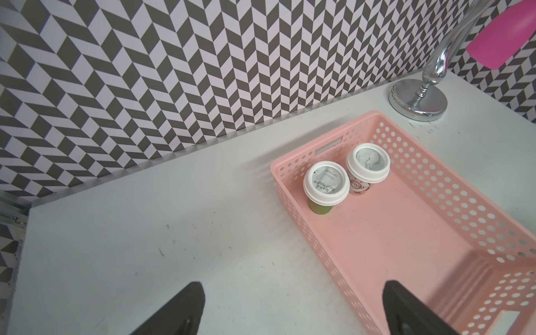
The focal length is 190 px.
- For a two-finger grasp, how wide is the lid at (x=326, y=182)? Tell me briefly.
- The true width of the lid at (x=326, y=182) is 2.8 inches.
- So how far is the pink basket at (x=423, y=233) from the lid at (x=326, y=182)? Tell me briefly.
- From the pink basket at (x=423, y=233) to the lid at (x=326, y=182) it is 7.9 inches.
